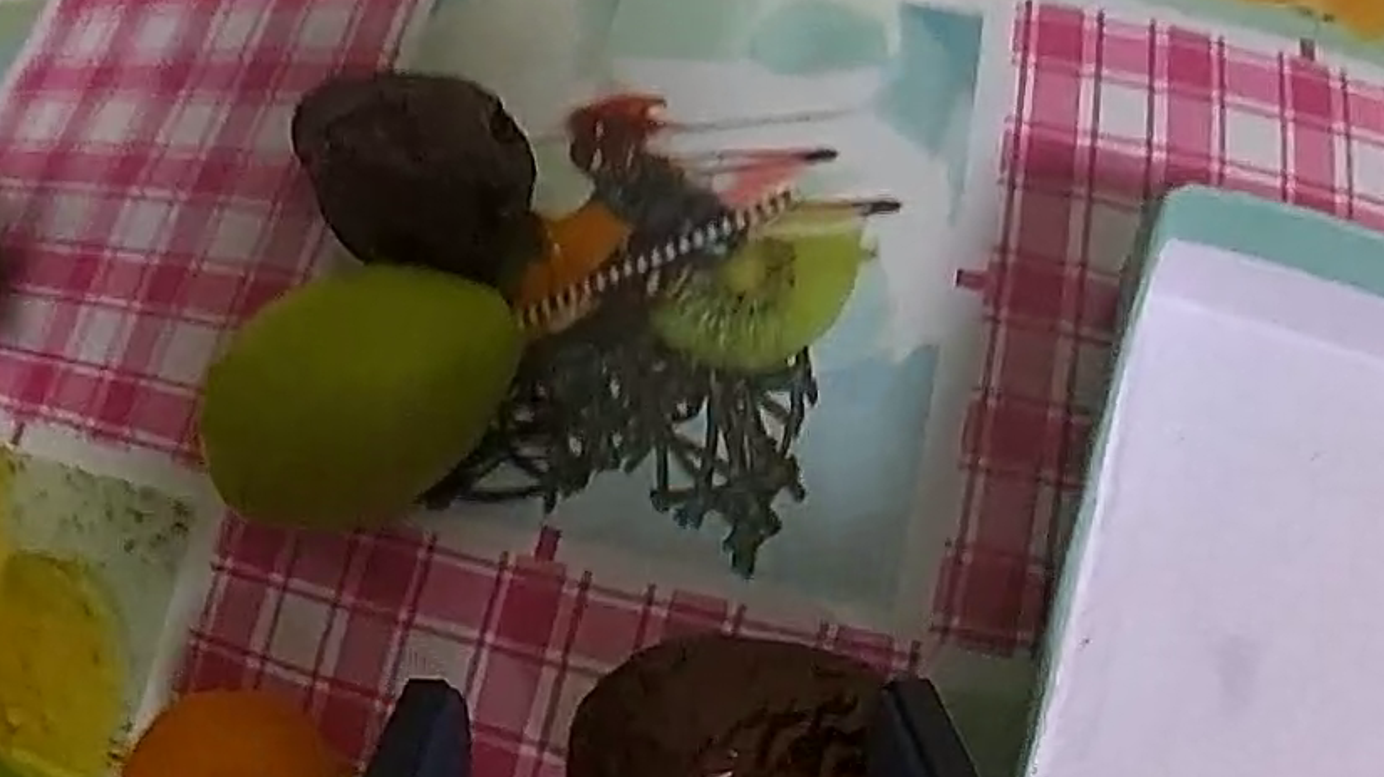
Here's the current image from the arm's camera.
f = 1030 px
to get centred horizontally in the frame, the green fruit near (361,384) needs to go right.
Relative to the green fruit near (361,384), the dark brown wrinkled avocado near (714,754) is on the right in the image.
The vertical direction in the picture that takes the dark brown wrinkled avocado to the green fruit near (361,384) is up.
